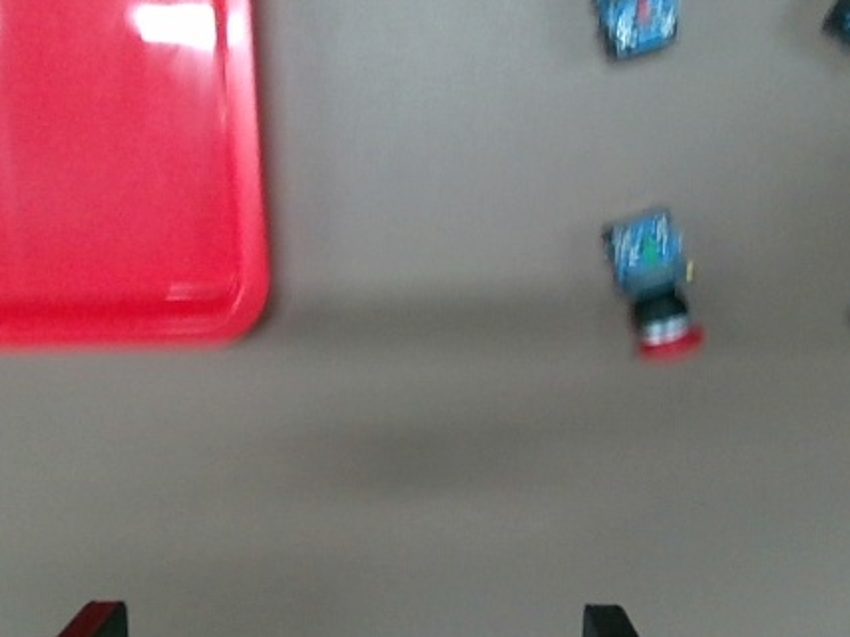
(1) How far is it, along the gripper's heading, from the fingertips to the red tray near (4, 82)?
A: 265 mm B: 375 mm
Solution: A: 265 mm
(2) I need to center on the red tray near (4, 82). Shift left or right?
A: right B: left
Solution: B: left
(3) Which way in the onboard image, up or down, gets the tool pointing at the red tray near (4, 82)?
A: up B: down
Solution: A: up
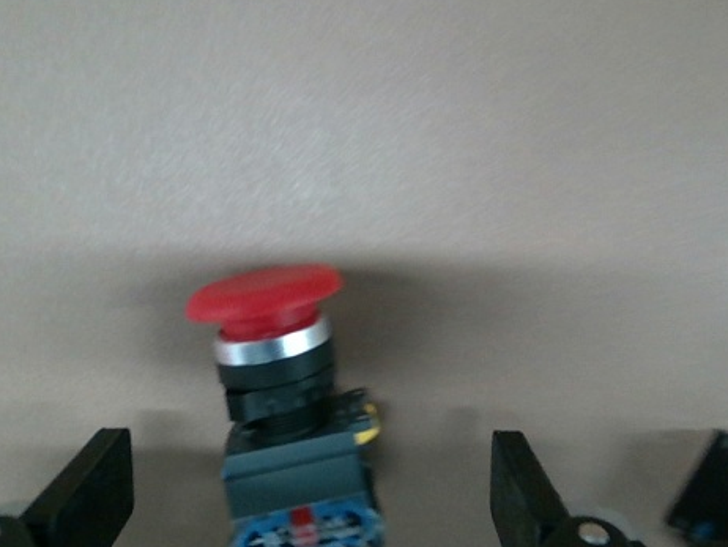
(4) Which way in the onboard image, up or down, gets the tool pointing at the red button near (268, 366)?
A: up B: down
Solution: A: up
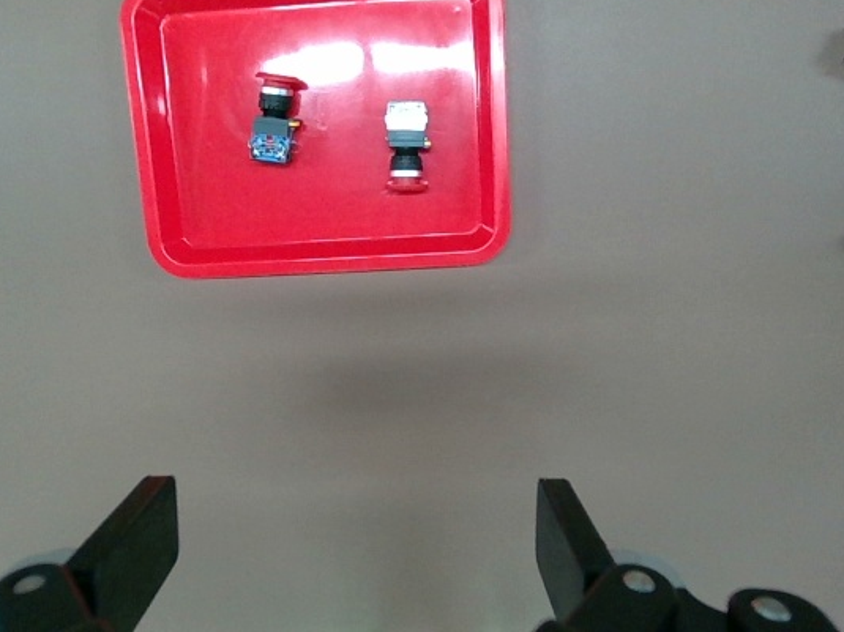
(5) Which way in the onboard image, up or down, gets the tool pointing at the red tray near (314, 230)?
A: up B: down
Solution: A: up
